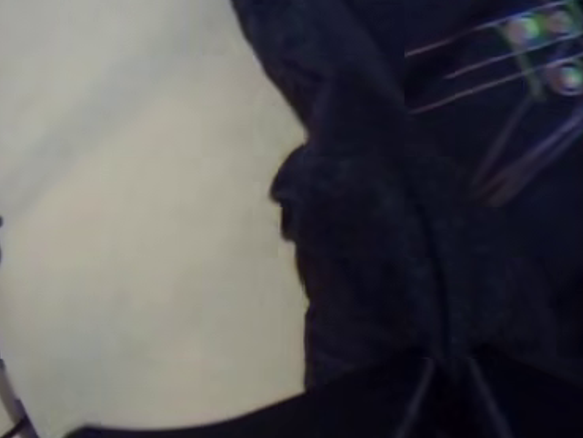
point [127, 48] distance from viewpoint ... 28 centimeters
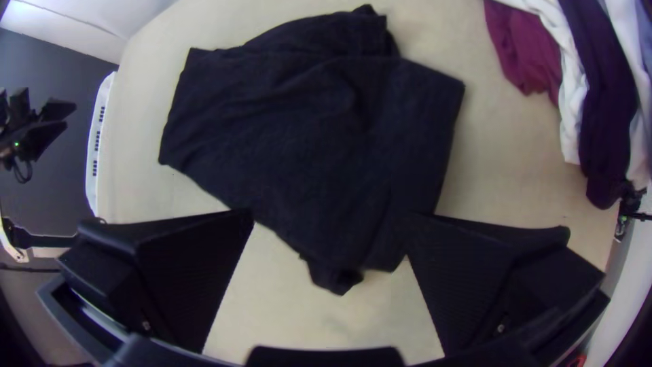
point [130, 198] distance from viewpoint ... 38 centimeters
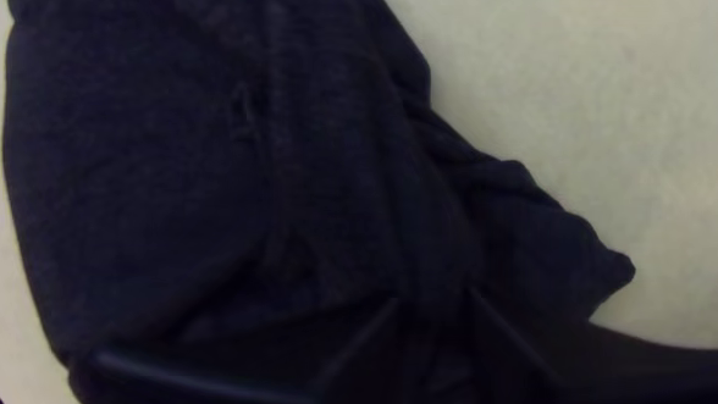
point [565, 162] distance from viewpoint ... 15 centimeters
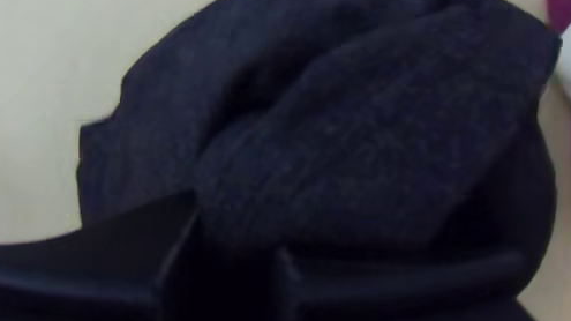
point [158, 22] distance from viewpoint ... 35 centimeters
